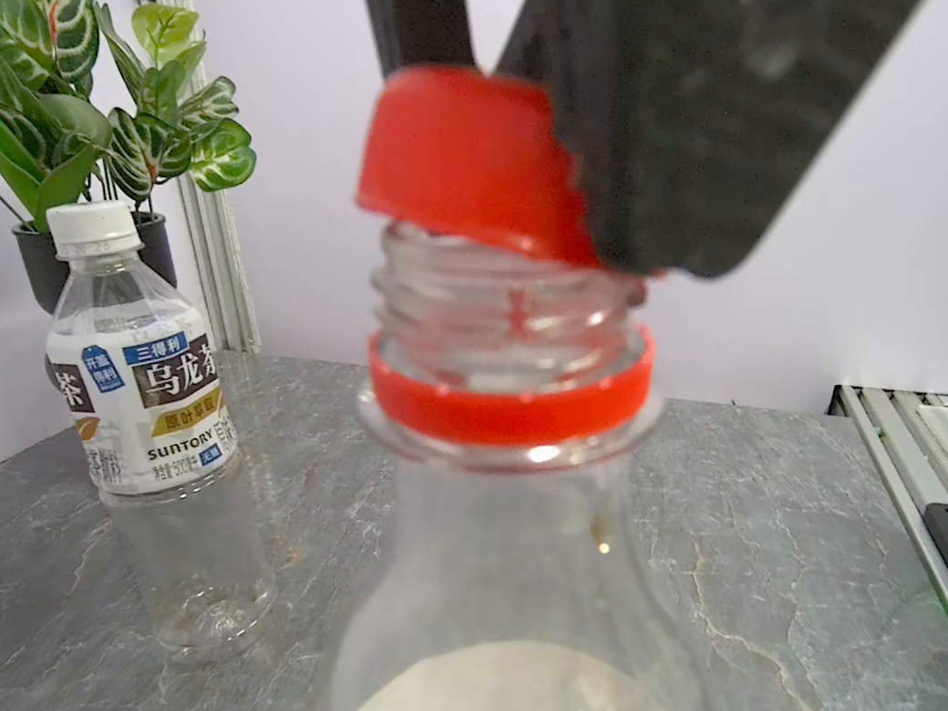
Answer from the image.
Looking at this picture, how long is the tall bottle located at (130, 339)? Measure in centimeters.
About 21 cm.
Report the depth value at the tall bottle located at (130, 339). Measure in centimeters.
About 25 cm.
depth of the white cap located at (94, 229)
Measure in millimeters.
About 241 mm.
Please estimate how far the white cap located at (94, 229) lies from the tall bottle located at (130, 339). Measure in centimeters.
About 4 cm.
